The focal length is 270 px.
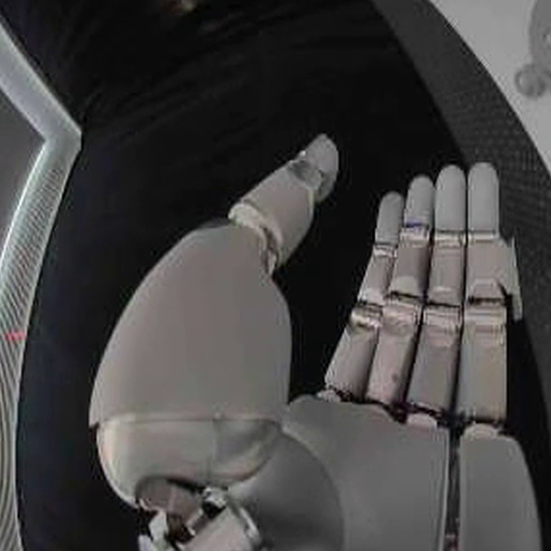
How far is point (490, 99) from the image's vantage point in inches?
5.99

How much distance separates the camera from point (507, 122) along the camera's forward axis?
140mm

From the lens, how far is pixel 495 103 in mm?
146

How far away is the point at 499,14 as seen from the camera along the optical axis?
10.2 centimetres

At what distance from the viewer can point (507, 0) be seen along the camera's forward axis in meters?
0.090

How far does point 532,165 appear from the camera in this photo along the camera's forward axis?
12.4 centimetres

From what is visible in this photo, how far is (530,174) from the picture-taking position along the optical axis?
129 millimetres

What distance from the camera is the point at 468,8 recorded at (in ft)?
0.429

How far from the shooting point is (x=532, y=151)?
12.1cm
